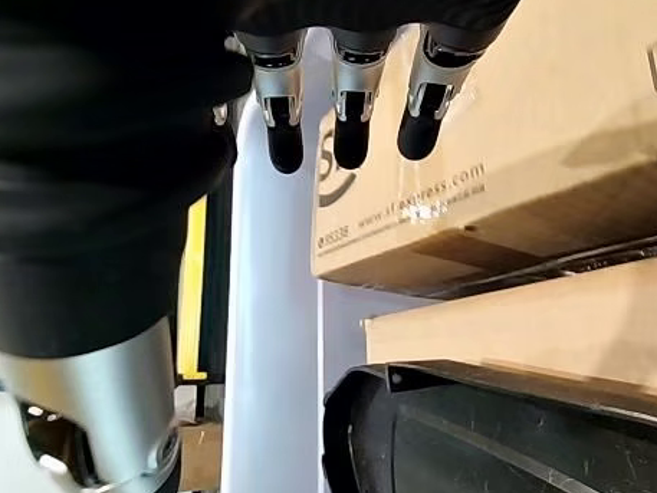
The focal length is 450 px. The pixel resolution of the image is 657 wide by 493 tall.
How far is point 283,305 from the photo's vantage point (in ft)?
1.304

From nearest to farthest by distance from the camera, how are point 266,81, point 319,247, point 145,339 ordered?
point 145,339, point 266,81, point 319,247

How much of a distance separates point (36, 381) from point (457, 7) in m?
0.092

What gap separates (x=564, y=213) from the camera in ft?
0.692

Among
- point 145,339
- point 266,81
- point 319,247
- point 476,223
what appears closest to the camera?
point 145,339

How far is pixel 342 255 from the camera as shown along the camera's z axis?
1.076ft

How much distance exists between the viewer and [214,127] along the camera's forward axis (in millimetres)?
64

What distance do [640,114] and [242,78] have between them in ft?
0.533

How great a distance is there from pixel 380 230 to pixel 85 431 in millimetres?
235

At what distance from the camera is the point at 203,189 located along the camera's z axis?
0.208ft

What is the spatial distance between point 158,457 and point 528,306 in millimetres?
216

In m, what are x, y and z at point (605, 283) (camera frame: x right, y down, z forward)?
(0.131, 0.018, 0.215)

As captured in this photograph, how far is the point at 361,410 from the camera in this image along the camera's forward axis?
0.341 meters

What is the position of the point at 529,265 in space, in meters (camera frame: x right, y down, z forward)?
(0.126, 0.012, 0.285)

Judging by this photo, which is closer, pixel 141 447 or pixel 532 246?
pixel 141 447

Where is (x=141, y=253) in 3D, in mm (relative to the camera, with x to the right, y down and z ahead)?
(-25, 1, 61)

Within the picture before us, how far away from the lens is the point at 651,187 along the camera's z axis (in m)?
0.176

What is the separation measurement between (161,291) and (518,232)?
0.211m

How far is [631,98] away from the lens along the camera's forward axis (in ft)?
0.547

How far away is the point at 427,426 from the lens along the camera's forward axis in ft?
0.913

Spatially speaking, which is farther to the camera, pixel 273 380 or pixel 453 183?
pixel 273 380

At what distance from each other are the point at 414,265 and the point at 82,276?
268 mm

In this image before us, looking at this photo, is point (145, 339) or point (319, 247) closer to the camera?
point (145, 339)
